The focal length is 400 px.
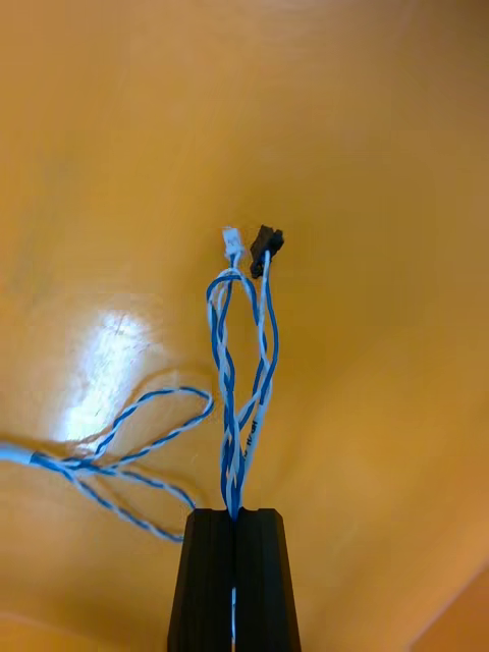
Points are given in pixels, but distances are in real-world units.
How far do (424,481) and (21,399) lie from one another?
0.151 metres

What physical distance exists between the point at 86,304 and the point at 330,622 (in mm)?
174

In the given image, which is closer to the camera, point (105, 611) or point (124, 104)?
point (124, 104)

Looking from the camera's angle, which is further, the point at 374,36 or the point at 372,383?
the point at 372,383

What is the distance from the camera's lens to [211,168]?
11.5 centimetres

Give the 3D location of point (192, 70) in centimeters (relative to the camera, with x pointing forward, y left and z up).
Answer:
(10.7, 1.2, 6.8)

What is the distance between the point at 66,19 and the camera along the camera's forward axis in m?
0.104

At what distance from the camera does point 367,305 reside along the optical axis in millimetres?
127

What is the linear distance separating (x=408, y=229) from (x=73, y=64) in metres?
0.104

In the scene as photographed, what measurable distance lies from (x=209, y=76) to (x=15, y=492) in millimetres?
163

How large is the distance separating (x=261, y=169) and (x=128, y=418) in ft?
0.311

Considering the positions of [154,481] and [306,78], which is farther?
[154,481]

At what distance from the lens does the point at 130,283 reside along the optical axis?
127 millimetres

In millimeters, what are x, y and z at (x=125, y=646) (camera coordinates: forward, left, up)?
(188, 52, -152)

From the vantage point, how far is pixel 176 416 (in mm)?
143

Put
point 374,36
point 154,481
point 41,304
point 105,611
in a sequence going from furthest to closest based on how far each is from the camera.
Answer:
point 105,611, point 154,481, point 41,304, point 374,36

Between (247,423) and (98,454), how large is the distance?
5.7cm

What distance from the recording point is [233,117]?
0.110m

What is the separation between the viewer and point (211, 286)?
0.127m

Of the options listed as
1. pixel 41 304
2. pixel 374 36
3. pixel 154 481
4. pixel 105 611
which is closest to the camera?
pixel 374 36

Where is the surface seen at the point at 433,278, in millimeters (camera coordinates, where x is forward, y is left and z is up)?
(124, -61, 15)

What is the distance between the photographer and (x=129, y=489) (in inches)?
6.10

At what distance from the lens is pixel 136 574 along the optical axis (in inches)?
6.73
